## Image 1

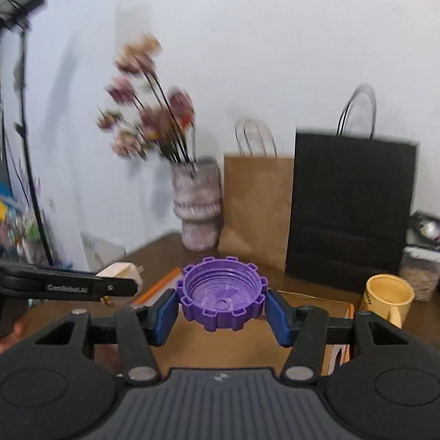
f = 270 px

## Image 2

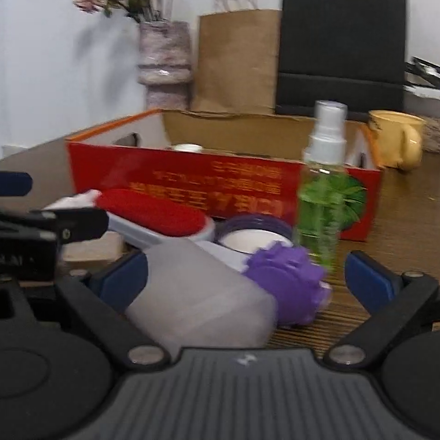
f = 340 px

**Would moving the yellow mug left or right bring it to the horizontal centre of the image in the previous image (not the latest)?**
Left

